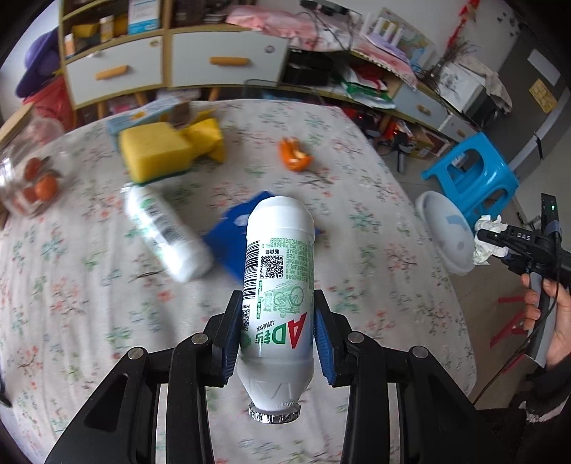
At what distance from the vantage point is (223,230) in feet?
0.628

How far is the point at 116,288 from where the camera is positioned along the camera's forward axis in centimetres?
15.3

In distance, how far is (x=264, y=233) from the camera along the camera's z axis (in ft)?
0.361

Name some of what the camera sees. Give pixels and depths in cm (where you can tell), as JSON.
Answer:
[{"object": "blue stool", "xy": [475, 175]}, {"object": "bench", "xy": [89, 303]}, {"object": "white bottle", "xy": [278, 278], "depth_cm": 9.8}]

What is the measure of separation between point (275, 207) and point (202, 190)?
0.472 feet

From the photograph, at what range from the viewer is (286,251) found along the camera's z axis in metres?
0.104

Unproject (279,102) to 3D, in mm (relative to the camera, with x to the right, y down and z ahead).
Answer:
(0, -254, 349)

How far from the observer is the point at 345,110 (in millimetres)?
815

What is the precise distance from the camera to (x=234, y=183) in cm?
24.0

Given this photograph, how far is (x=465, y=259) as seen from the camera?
34.5 centimetres

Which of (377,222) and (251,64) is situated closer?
(377,222)

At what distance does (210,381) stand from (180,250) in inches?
4.50

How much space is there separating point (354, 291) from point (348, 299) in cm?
1.3

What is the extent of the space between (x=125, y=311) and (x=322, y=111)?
1.448 feet

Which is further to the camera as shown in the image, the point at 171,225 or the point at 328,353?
the point at 171,225

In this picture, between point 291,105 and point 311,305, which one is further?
point 291,105

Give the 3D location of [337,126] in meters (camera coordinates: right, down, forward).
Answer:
(0.108, -0.210, 0.357)

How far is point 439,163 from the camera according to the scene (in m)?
0.872
